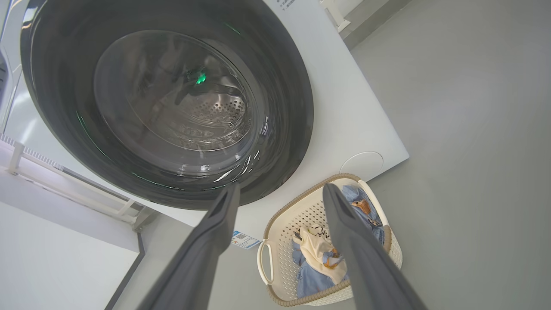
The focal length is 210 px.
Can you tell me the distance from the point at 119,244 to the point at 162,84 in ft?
5.260

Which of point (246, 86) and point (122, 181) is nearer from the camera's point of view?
point (246, 86)

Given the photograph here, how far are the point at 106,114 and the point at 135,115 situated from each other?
5.1 cm

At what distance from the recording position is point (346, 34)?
1045 mm

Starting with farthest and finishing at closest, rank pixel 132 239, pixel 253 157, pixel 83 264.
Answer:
pixel 132 239 → pixel 83 264 → pixel 253 157

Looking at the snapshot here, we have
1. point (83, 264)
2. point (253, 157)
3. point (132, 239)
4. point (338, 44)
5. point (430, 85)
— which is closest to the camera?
point (338, 44)

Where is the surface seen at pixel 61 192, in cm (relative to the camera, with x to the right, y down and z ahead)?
(-169.4, 16.5, 161.9)

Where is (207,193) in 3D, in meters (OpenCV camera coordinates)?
(-0.166, 0.053, 0.515)

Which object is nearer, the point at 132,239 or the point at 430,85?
the point at 430,85

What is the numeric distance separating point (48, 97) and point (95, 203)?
1869 millimetres

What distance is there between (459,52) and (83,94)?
95.8 centimetres

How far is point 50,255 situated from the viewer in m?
1.309

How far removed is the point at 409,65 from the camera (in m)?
0.737

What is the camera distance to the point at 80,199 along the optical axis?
169.4cm

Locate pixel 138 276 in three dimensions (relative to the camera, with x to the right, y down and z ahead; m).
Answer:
(-0.925, 0.708, 1.404)

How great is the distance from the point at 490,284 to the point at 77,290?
213.9 centimetres

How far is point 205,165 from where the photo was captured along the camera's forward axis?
524 millimetres

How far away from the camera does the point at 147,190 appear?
1.618ft

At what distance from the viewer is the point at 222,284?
0.804 meters

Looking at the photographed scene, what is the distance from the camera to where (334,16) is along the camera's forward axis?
1087 mm

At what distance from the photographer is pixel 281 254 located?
22.10 inches

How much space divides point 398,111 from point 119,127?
0.754 metres

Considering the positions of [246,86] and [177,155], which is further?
[177,155]
